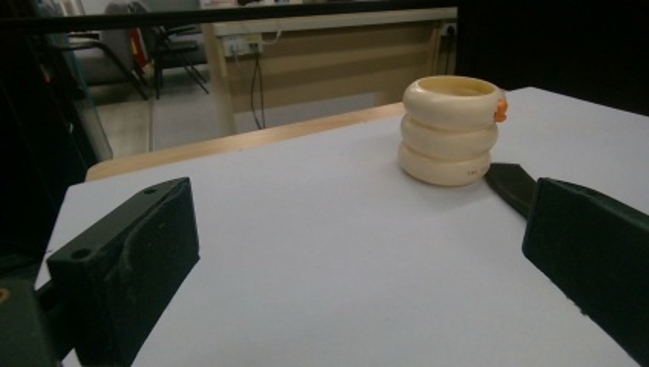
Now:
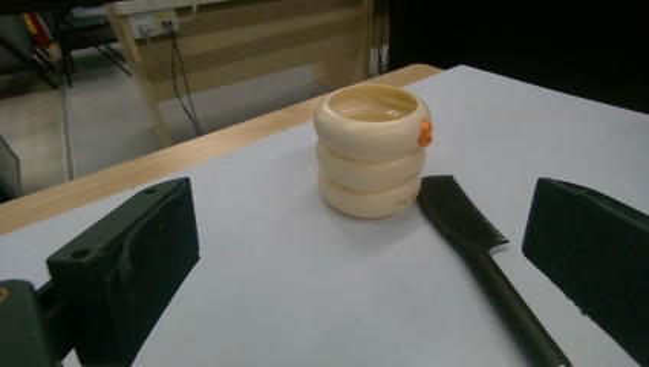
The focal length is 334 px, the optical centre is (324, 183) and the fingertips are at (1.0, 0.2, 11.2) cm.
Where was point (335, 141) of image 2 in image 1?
[422, 112]
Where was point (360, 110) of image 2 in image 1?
[445, 91]
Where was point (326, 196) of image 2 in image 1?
[405, 166]
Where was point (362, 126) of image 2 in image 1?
[447, 99]
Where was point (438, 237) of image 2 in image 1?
[505, 205]
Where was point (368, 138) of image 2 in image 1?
[451, 109]
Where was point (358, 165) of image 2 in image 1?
[439, 134]
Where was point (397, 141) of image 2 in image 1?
[476, 114]
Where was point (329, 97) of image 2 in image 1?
[418, 81]
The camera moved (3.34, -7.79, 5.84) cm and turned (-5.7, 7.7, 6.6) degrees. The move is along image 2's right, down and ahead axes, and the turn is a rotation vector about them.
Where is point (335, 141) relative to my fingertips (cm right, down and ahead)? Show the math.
In image 1: (422, 112)
Lens distortion: small
With the camera's turn undone = (422, 112) rotated by (5.7, -7.7, -6.6) degrees = (366, 71)
Shift in y = 71 - 141 = -70 px
Pixels from centre = 71 - 183 = -112 px
Depth = (focal length × move down - pixels from centre × move ahead) / shift = (334 × (-7.79) - (-112) × 5.84) / (-70) = (-2601.86 - (-654.08)) / (-70) = -1947.78 / (-70) = 27.8 cm
Right of the camera = (x - centre x) × depth / focal length = (335 - 324) × 27.8 / 334 = 0.9 cm
Down from the camera = (y - centre y) × depth / focal length = (141 - 183) × 27.8 / 334 = -3.5 cm
From the fingertips = (right, down, depth) - fingertips = (0.9, -3.5, 27.8) - (1.0, 0.2, 11.2) = (-0.1, -3.7, 16.6) cm
Would closing now pinch that exact spot? no
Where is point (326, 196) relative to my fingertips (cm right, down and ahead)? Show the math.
In image 1: (405, 166)
Lens distortion: small
With the camera's turn undone = (405, 166) rotated by (5.7, -7.7, -6.6) degrees = (355, 127)
Shift in y = 127 - 196 = -69 px
Pixels from centre = 127 - 183 = -56 px
Depth = (focal length × move down - pixels from centre × move ahead) / shift = (334 × (-7.79) - (-56) × 5.84) / (-69) = (-2601.86 - (-327.04)) / (-69) = -2274.82 / (-69) = 33.0 cm
Right of the camera = (x - centre x) × depth / focal length = (326 - 324) × 33.0 / 334 = 0.2 cm
Down from the camera = (y - centre y) × depth / focal length = (196 - 183) × 33.0 / 334 = 1.3 cm
From the fingertips = (right, down, depth) - fingertips = (0.2, 1.3, 33.0) - (1.0, 0.2, 11.2) = (-0.8, 1.1, 21.8) cm
Would closing now pinch that exact spot? no
